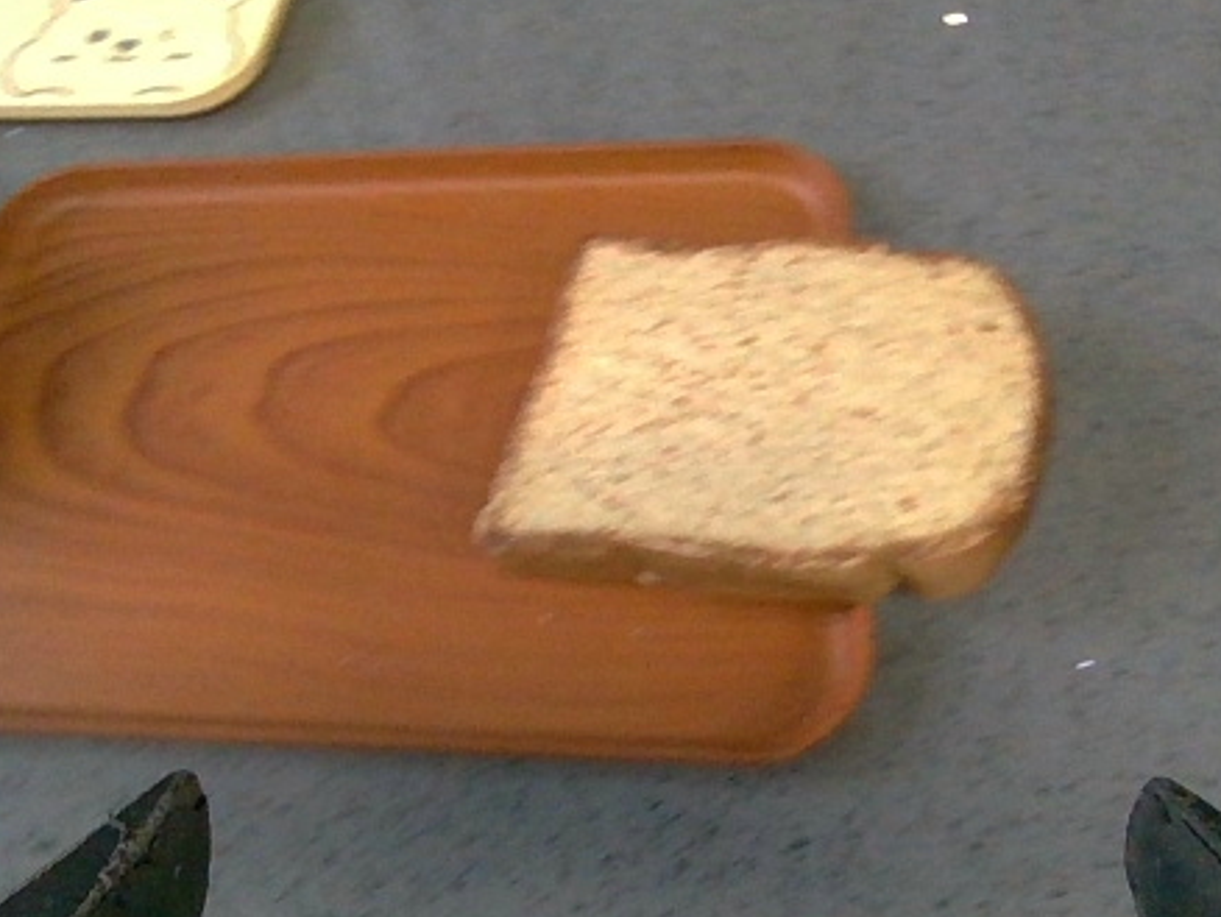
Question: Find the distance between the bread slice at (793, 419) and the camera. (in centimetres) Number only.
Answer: 30.5

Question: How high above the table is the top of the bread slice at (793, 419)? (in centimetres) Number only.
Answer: 3.7

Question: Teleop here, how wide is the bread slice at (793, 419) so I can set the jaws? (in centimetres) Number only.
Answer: 14.4

